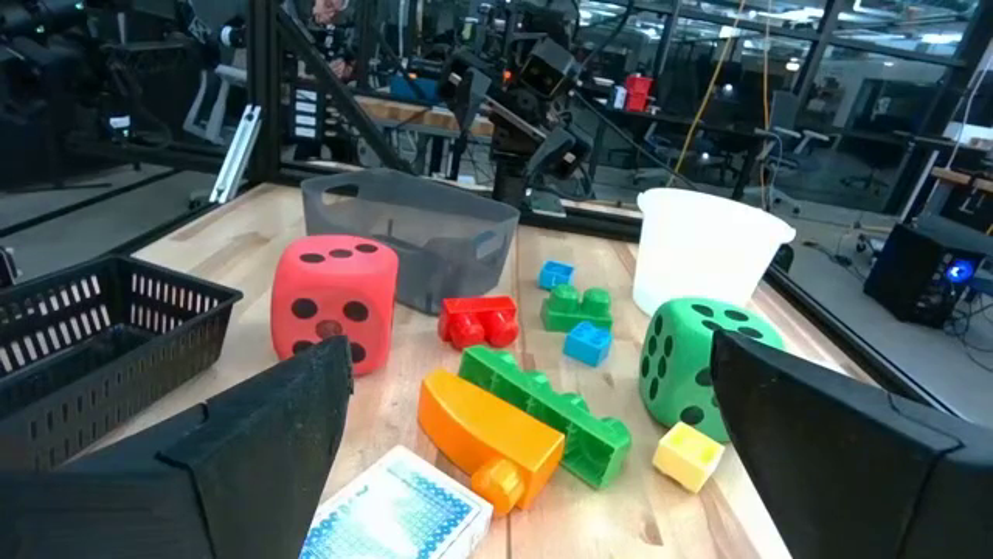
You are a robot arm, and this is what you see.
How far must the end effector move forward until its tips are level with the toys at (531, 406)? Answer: 6.9 in more.
